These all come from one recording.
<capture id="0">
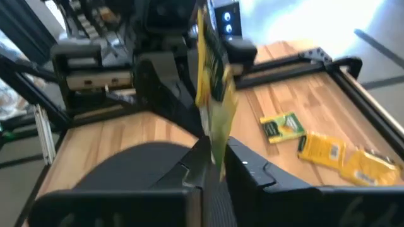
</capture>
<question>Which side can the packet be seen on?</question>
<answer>Right</answer>
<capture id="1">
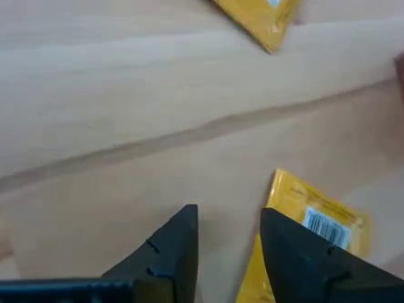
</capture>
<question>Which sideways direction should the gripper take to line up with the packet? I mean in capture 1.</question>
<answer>Right</answer>
